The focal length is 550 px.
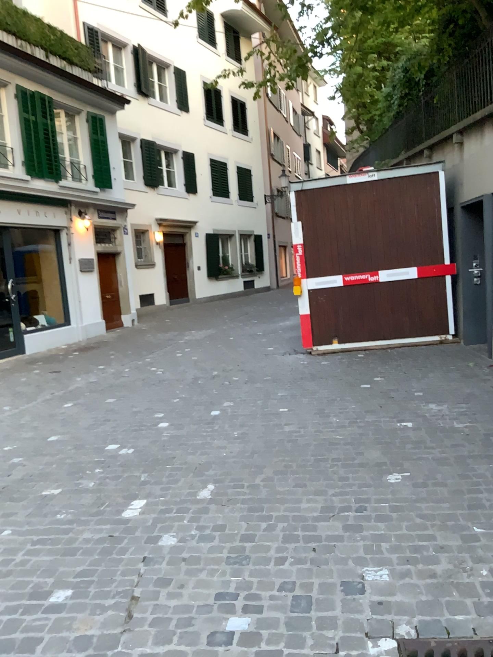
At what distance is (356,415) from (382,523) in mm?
1965

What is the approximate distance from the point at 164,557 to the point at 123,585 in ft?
0.84

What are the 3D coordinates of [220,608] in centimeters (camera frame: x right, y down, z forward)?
(-10, 115, 219)

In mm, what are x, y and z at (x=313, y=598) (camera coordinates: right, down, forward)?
(274, 1119, 2211)

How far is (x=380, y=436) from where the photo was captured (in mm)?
4090

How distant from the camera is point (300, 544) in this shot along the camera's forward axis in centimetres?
262

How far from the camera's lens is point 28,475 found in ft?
13.1

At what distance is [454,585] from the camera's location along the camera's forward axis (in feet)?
7.31

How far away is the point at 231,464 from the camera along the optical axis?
150 inches

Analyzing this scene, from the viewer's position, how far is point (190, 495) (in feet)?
10.9

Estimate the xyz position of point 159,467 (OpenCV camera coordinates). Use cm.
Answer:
(-61, 104, 389)

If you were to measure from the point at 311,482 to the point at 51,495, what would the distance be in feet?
5.51

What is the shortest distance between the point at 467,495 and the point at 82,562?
80.1 inches

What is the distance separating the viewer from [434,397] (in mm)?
4898

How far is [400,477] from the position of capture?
129 inches

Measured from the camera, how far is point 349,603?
2.16 metres
